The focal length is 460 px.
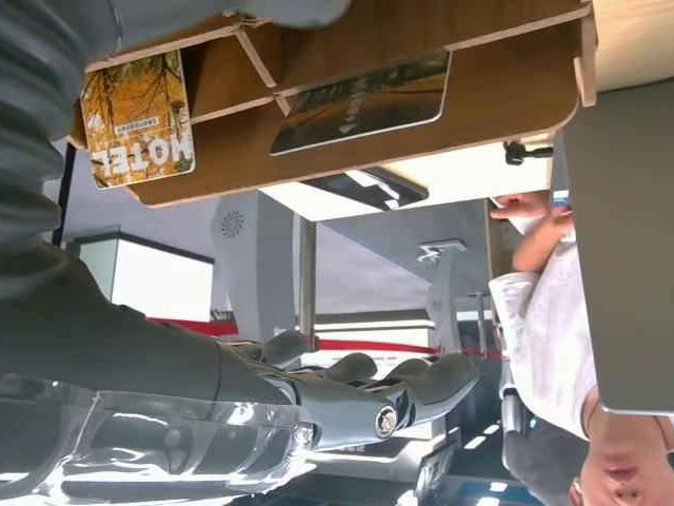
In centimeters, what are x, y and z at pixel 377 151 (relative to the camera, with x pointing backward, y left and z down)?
(-17.0, -1.5, -3.8)

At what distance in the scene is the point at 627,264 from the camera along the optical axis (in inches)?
10.93

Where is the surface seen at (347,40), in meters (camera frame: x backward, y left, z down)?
(-0.157, -0.004, -0.073)

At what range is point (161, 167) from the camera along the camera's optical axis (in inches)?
7.43

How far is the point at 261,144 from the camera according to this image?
0.626 ft

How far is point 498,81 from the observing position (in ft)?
0.52

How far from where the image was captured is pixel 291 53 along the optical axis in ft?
0.55

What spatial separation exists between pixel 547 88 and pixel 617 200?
19.7 cm

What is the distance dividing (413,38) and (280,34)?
2.09 inches

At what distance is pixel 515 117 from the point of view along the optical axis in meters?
0.15

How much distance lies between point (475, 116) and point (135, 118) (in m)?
0.14

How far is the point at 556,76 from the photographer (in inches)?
5.82

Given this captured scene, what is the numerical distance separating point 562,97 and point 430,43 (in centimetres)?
4.7

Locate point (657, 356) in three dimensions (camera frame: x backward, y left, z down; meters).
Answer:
(-0.247, -0.184, 0.060)

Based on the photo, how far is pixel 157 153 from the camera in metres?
0.19

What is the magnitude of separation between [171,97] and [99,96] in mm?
37

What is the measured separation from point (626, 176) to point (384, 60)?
0.25 meters

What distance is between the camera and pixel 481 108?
0.516 feet
